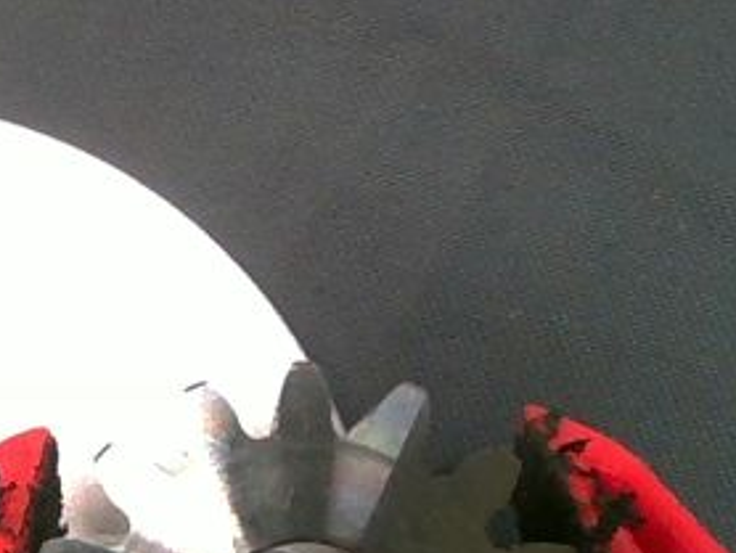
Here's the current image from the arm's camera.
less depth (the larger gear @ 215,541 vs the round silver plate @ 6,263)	The larger gear
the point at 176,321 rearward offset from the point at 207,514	2 in
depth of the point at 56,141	5 in
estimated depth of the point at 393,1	6 in
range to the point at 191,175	5 in
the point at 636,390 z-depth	6 in
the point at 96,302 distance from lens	5 in
